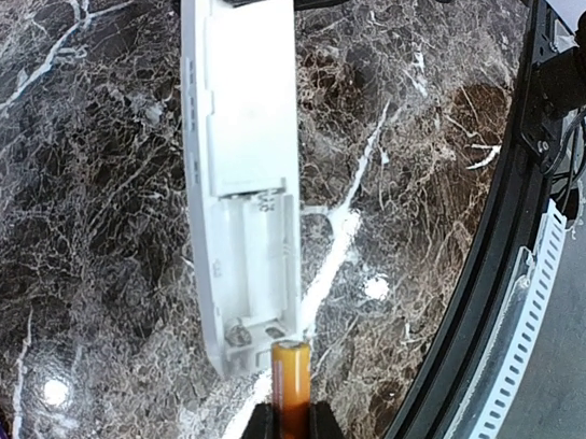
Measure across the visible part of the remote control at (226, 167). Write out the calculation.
Actual size: about 3.2 cm
Opposite edges: (185, 169), (297, 165)
Size in pixels = sqrt((297 - 185)^2 + (169 - 165)^2) = 112 px
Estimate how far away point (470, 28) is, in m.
0.310
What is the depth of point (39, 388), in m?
0.167
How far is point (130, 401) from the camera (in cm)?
18.3
